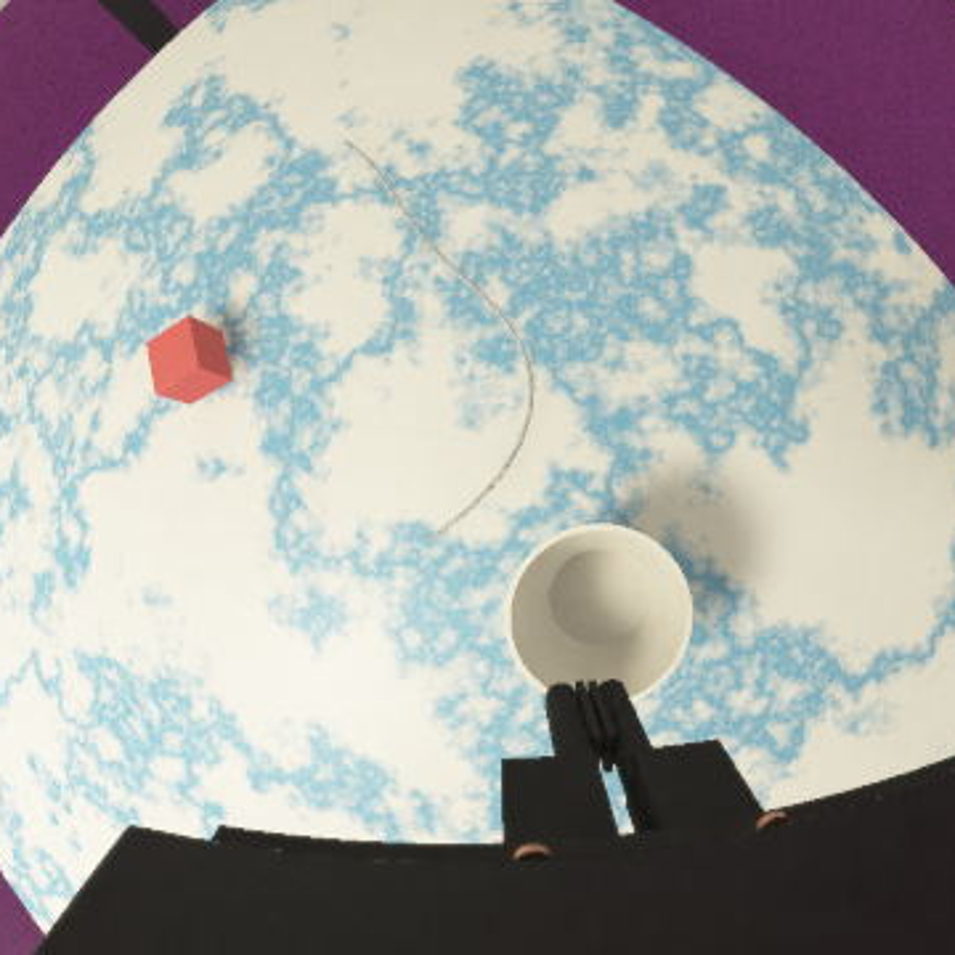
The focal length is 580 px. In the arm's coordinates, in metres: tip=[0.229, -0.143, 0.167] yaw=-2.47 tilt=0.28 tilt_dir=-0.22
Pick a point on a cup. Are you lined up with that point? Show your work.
Cup: pixel (598, 611)
Going straight down, the gripper lands at: (589, 587)
Offset right in the image ≈ 0.005 m
Offset up in the image ≈ -0.015 m
Image right, in the arm's axes = (cos(yaw), sin(yaw)) = (cos(-2.47), sin(-2.47)) = (-0.783, -0.622)
Image up, in the arm's axes = (-sin(yaw), cos(yaw)) = (0.622, -0.783)
Move = offset right × image right + offset up × image up = 0.005 × (-0.783, -0.622) + (-0.015) × (0.622, -0.783) = (-0.013, 0.009) m
Target = tip + move = (0.229, -0.143) + (-0.013, 0.009) = (0.216, -0.134) m
Distance to move = √((-0.013)² + 0.009²) = 0.016 m
Lined up (within 0.02 m)? 0.016 < 0.02, so yes
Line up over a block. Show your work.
Block: pixel (189, 362)
Going straight down, the gripper lands at: (589, 587)
Offset right in the image ≈ -0.256 m
Offset up in the image ≈ 0.151 m
Image right, in the arm's axes = (cos(yaw), sin(yaw)) = (cos(-2.47), sin(-2.47)) = (-0.783, -0.622)
Image up, in the arm's axes = (-sin(yaw), cos(yaw)) = (0.622, -0.783)
Move = offset right × image right + offset up × image up = -0.256 × (-0.783, -0.622) + 0.151 × (0.622, -0.783) = (0.294, 0.041) m
Target = tip + move = (0.229, -0.143) + (0.294, 0.041) = (0.523, -0.102) m
Distance to move = √(0.294² + 0.041²) = 0.297 m
Lined up before moving (within 0.02 m)? 0.297 ≥ 0.02, so no
